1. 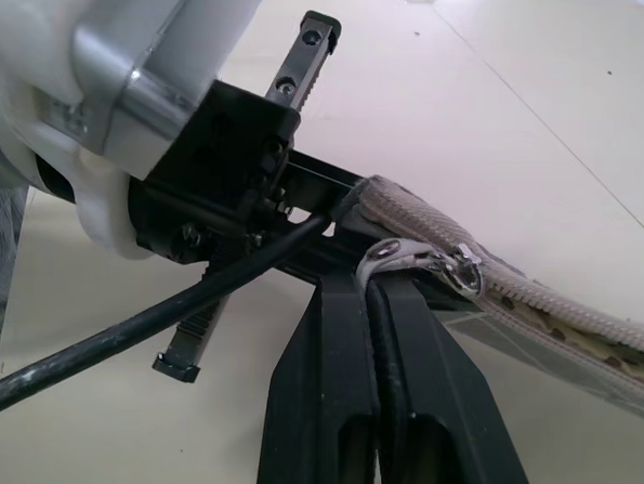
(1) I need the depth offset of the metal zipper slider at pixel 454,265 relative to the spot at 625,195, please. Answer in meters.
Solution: -0.202
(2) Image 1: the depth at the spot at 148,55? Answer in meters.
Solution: 0.063
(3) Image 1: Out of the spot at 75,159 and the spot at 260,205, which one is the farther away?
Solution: spot at 260,205
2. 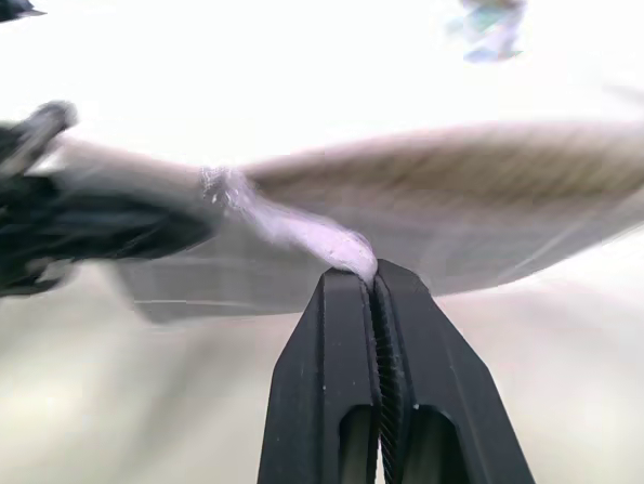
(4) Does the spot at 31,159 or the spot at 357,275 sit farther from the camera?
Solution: spot at 31,159
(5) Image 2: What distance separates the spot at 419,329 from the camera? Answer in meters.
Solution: 0.068
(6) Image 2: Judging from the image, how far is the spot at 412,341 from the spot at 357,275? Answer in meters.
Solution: 0.020
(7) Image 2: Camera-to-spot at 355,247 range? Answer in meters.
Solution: 0.090
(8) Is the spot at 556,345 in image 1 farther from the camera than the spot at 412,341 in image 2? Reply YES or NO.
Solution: YES
